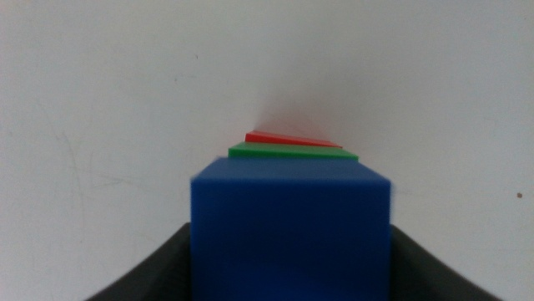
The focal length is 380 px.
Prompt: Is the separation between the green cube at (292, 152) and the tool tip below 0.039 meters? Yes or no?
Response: no

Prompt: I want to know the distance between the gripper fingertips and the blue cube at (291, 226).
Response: 2.4 centimeters from the fingertips.

